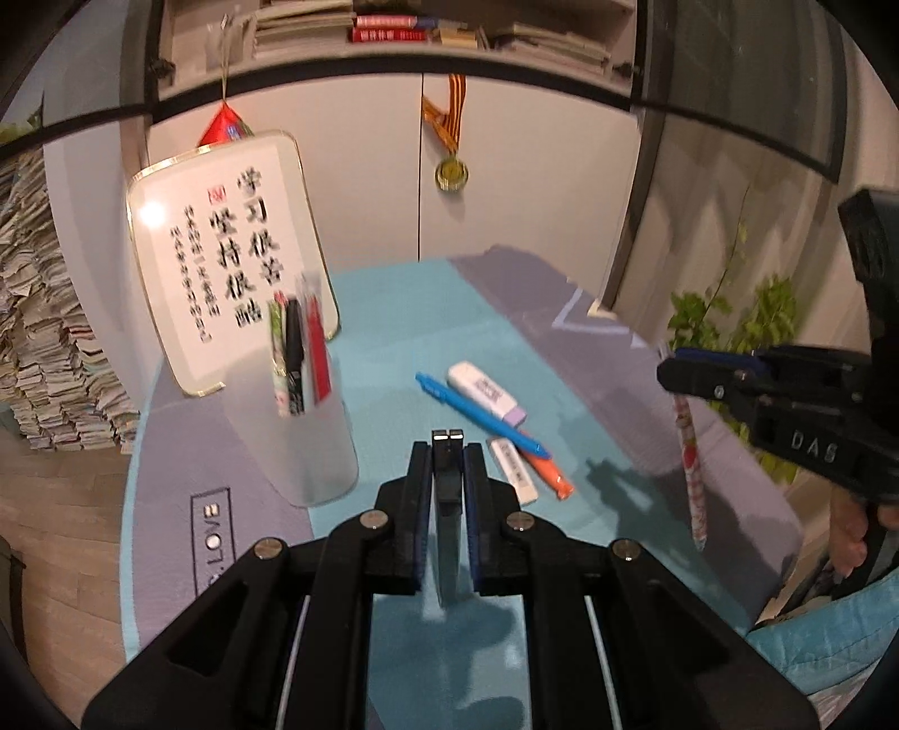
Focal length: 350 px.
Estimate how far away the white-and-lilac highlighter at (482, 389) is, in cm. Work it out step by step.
Real size: about 8.1 cm
Edge pixels: (450, 366), (525, 421)
Apparent size = sqrt((525 - 450)^2 + (421 - 366)^2) = 93 px
Depth = focal length * real size / apparent size = 350 * 8.1 / 93 = 30.5 cm
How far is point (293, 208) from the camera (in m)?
0.30
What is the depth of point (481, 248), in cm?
71.4
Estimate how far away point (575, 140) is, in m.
0.59
